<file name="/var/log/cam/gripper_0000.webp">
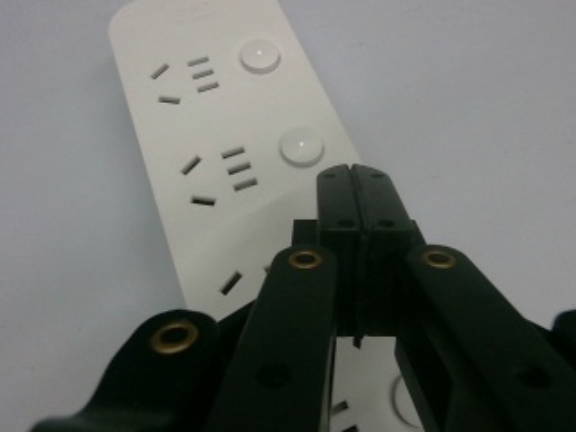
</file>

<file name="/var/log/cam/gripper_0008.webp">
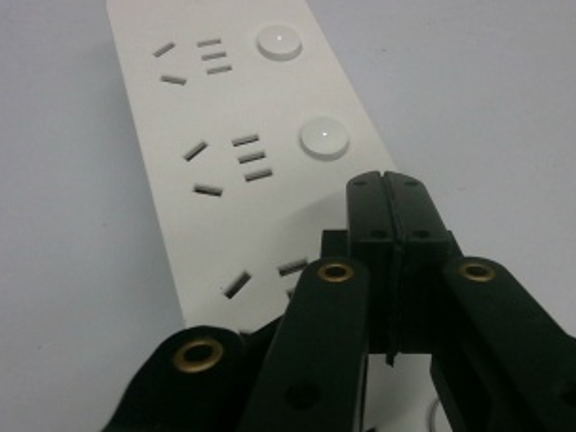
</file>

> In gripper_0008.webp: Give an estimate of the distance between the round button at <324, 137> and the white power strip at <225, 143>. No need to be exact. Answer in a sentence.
From the round button at <324, 137> to the white power strip at <225, 143> it is 3 cm.
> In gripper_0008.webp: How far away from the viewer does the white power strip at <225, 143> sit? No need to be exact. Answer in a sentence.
The distance between the lens and the white power strip at <225, 143> is 12 cm.
